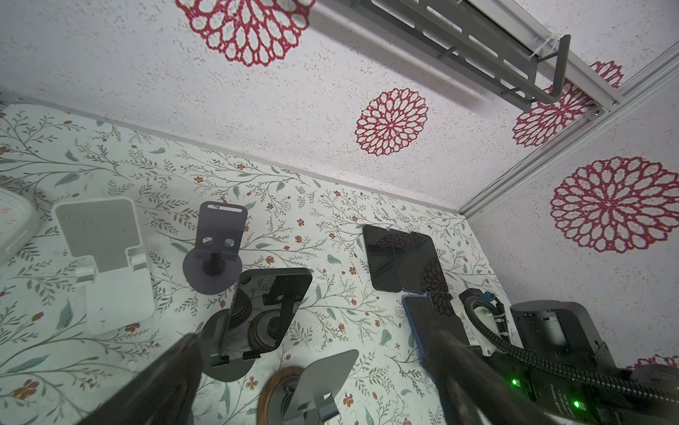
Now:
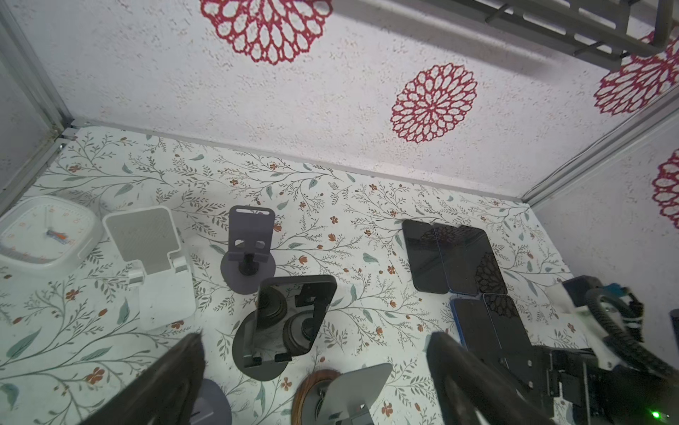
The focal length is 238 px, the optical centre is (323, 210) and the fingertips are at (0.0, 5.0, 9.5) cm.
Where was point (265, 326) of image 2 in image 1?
[233, 325]
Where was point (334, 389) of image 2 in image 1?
[303, 379]
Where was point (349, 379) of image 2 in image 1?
[318, 369]
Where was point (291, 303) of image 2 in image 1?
[258, 302]
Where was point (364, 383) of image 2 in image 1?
[331, 372]
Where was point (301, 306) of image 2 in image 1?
[269, 305]
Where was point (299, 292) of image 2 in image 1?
[267, 290]
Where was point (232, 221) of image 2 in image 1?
[202, 217]
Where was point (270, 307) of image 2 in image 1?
[237, 306]
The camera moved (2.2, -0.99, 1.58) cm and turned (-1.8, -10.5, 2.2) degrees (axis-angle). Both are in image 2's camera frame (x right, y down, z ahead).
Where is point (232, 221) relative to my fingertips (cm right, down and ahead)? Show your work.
In image 1: (202, 217)
Lens distortion: small
With the camera's turn undone = (202, 217) rotated by (1.8, 10.5, -2.2) degrees = (253, 213)
Parallax in x = 253 - 232 = 21 px
Pixels from centre = 253 - 323 = -70 px
Depth = (focal length * move right - pixels from centre * move ahead) / parallax = (238 * 2.2 - (-70) * 1.58) / 21 = (523.6 - (-110.6)) / 21 = 634.2 / 21 = 30.2 cm
Right of the camera = (x - centre x) * depth / focal length = (232 - 323) * 30.2 / 238 = -11.5 cm
Down from the camera = (y - centre y) * depth / focal length = (221 - 210) * 30.2 / 238 = 1.4 cm
From the fingertips = (right, down, depth) - fingertips = (-11.5, 1.4, 30.2) - (0.0, 5.0, 9.5) = (-11.5, -3.6, 20.7) cm
Between the fingers? no
